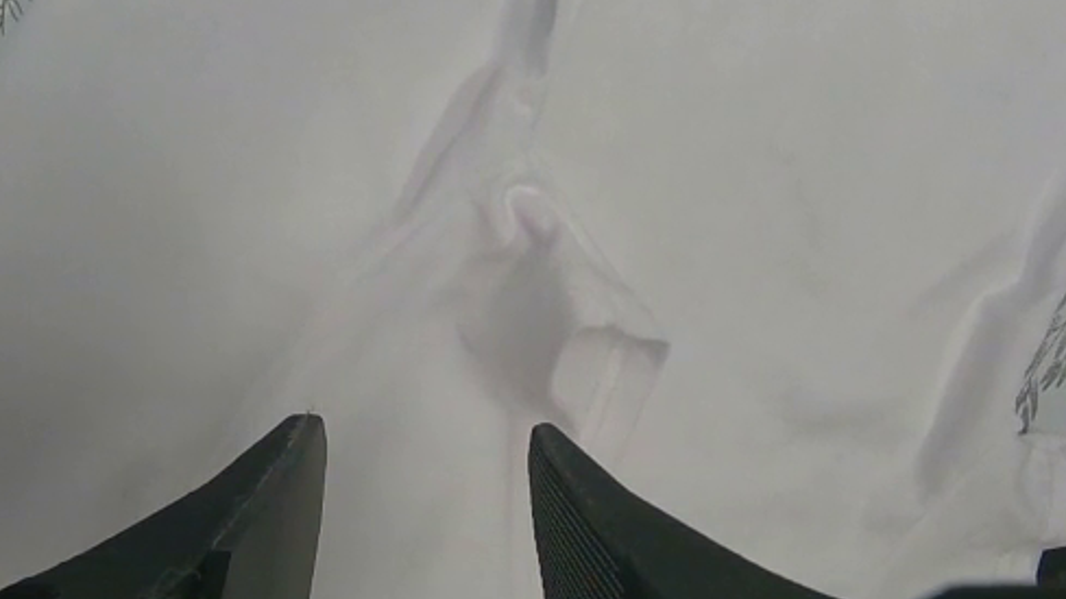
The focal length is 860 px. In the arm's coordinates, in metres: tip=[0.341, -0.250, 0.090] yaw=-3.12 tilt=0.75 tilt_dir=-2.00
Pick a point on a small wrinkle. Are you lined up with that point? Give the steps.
Small wrinkle: pixel (530, 271)
Where the gripper would land, going straight down: (313, 347)
Gap right in the picture ≈ 0.060 m
Gap up in the picture ≈ 0.017 m
Picture right, in the arm's axes = (cos(yaw), sin(yaw)) = (cos(-3.12), sin(-3.12)) = (-1.000, -0.022)
Picture up, in the arm's axes = (-sin(yaw), cos(yaw)) = (0.022, -1.000)
Move = gap right × picture right + gap up × picture up = 0.060 × (-1.000, -0.022) + 0.017 × (0.022, -1.000) = (-0.060, -0.018) m
Target = tip + move = (0.341, -0.250) + (-0.060, -0.018) = (0.281, -0.268) m
Length of the move = √((-0.060)² + (-0.018)²) = 0.063 m
Lined up (within 0.02 m)? 0.063 ≥ 0.02, so no
